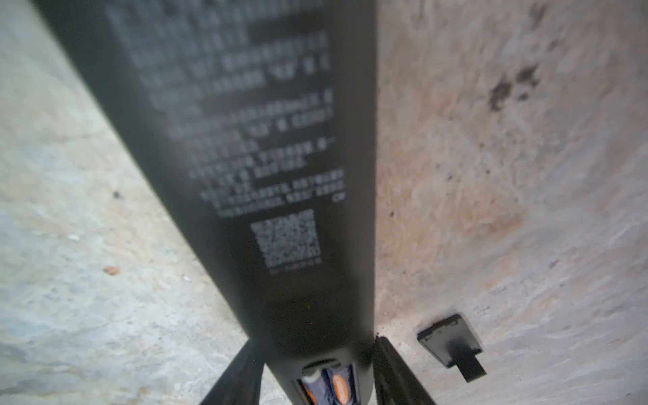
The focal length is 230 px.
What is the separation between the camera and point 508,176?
6.7 cm

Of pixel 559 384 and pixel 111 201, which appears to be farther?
pixel 559 384

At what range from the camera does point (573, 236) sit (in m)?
0.089

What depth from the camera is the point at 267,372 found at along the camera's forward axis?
0.114m

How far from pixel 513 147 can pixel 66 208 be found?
0.112 m

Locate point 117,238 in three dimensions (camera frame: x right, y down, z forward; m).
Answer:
(-0.050, 0.005, 0.058)

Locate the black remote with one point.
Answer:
(245, 176)

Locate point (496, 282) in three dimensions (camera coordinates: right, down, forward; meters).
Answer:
(0.081, 0.028, 0.100)

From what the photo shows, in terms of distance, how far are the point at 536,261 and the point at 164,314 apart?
147 millimetres

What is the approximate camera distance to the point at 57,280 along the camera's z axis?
0.203 ft

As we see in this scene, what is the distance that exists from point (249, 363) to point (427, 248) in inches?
2.78

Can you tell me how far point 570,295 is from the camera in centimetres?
11.9

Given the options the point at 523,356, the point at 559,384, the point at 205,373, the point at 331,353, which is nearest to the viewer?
the point at 331,353

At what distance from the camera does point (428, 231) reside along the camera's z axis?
0.075 m

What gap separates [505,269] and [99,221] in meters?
0.140

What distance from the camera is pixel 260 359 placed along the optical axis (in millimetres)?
84

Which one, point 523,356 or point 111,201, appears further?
point 523,356

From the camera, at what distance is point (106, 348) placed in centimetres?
8.3
